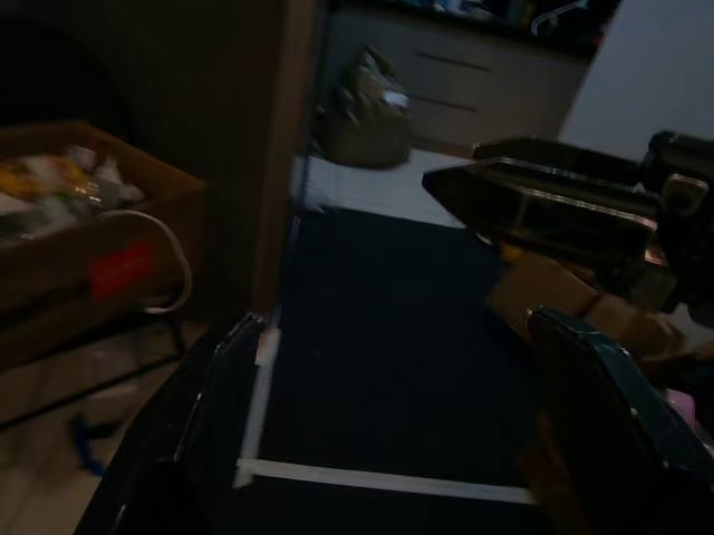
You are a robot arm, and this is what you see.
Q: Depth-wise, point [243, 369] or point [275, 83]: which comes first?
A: point [243, 369]
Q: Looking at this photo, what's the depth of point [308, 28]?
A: approximately 82.0 centimeters
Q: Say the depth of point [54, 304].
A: approximately 54.9 centimeters
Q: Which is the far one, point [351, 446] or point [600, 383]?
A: point [351, 446]
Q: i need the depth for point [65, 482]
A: approximately 80.4 centimeters
